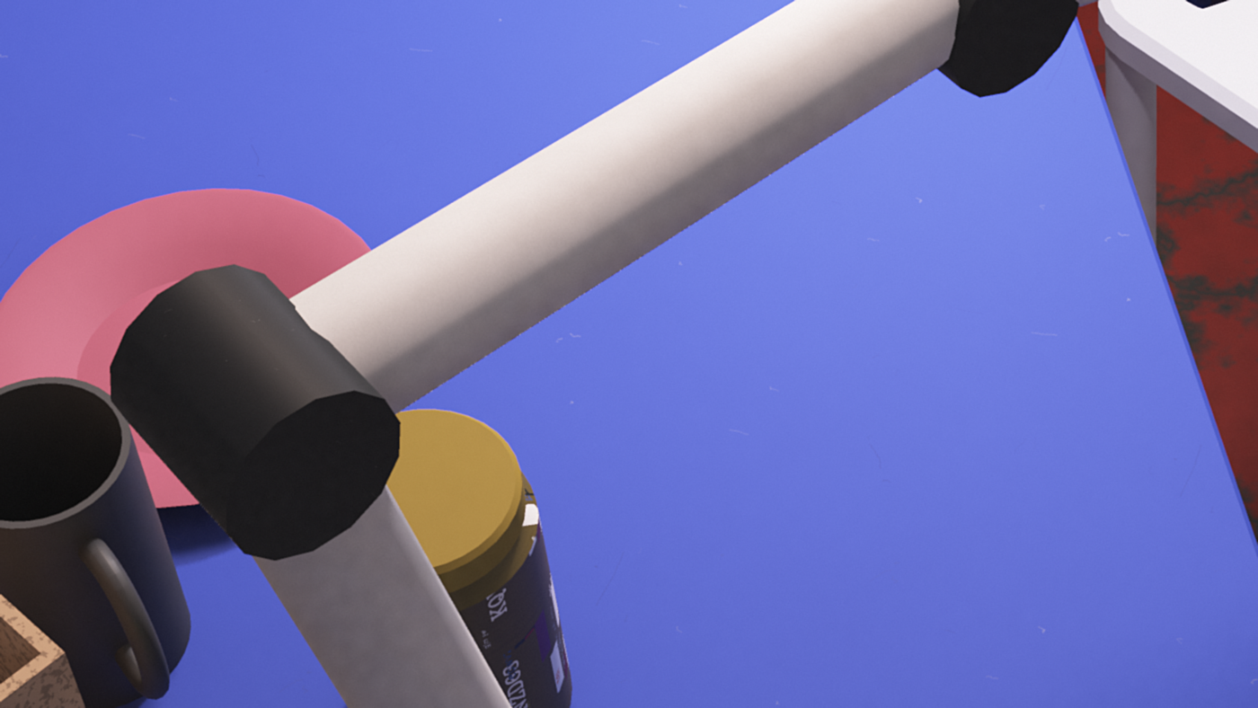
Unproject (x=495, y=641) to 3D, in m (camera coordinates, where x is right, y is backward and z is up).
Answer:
(-0.045, -1.243, -0.097)

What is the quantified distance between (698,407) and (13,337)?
0.276 metres

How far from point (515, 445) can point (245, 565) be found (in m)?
0.113

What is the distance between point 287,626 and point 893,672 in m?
0.226

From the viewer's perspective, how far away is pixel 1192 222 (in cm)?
248.5

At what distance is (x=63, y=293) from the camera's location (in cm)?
146.7

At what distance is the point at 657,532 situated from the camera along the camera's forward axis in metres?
1.371

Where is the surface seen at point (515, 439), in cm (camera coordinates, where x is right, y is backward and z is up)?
(-4.4, -140.8, -3.3)

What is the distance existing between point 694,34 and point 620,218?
1.755 ft

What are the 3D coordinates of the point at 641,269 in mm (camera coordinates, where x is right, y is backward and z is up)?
(5, -1459, 34)

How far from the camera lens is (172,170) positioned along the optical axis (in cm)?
152.4

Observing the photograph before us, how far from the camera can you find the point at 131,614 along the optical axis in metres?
1.265

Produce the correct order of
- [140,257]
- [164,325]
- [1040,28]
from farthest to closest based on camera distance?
[140,257]
[1040,28]
[164,325]

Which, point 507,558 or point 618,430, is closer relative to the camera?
point 507,558

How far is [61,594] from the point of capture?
1.290m

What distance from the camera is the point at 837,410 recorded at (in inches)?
55.14

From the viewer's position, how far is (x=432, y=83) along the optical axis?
1.542 m

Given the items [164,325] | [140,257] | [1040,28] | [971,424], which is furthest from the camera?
[140,257]

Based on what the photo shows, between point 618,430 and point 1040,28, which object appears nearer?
point 1040,28

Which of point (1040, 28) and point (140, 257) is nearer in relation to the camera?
point (1040, 28)

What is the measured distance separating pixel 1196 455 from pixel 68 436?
41.7cm

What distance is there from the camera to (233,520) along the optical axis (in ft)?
3.022

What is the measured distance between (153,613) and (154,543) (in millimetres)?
29
